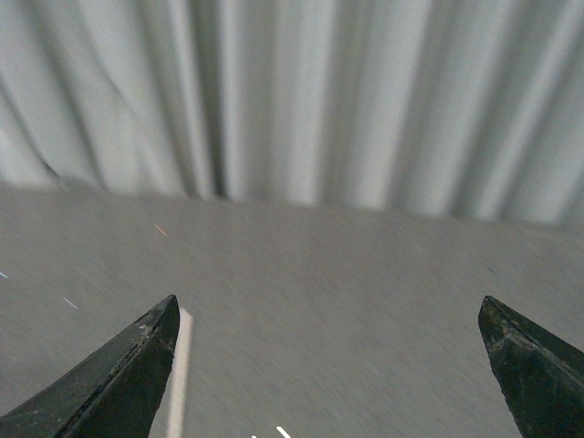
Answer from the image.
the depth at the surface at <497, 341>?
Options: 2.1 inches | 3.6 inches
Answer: 3.6 inches
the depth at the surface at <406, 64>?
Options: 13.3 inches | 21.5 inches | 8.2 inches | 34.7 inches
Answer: 21.5 inches
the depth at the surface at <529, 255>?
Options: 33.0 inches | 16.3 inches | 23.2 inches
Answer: 23.2 inches
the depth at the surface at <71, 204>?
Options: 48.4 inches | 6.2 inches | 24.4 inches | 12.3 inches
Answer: 24.4 inches
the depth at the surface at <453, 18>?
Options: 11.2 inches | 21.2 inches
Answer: 21.2 inches
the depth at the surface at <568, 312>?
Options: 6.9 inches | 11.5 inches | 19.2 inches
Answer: 19.2 inches
